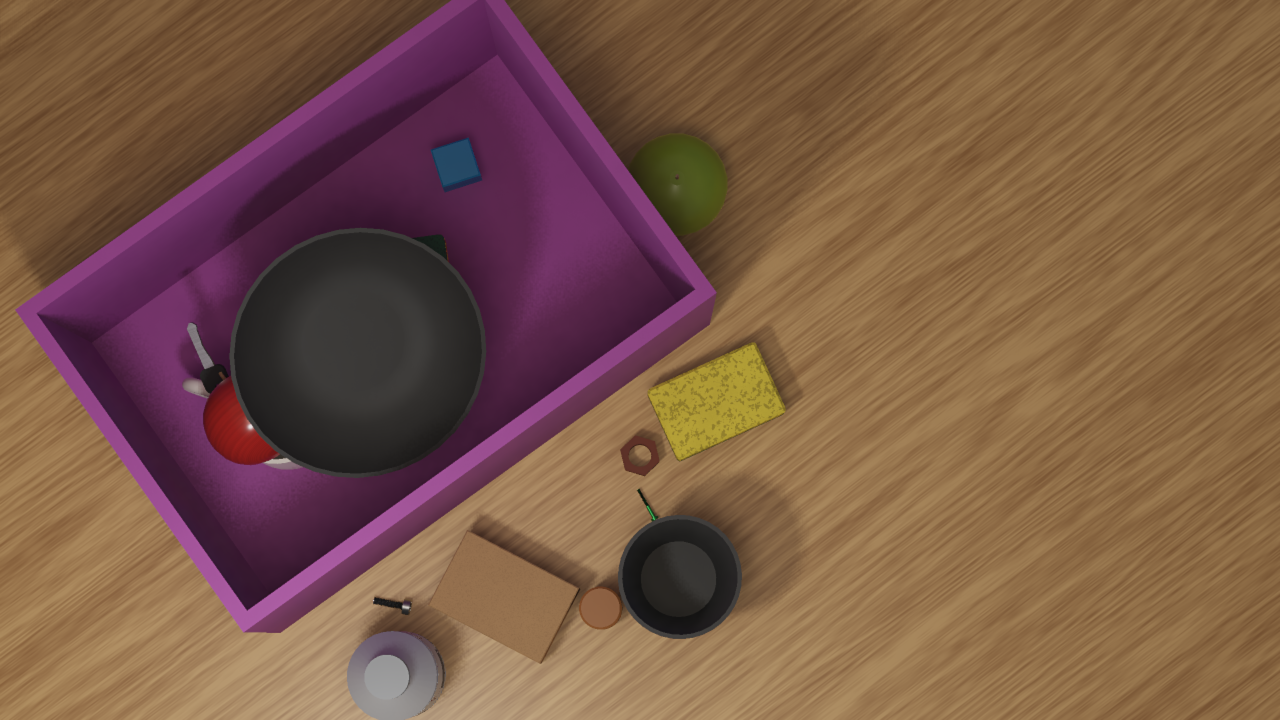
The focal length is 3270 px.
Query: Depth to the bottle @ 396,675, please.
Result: 2.20 metres
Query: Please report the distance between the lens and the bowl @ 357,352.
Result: 2.24 metres
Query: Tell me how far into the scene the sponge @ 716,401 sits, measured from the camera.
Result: 2.33 metres
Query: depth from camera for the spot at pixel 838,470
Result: 2.36 metres
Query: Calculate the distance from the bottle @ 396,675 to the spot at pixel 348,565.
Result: 0.08 metres
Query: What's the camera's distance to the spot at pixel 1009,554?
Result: 2.35 metres
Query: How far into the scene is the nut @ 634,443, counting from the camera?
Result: 2.35 metres
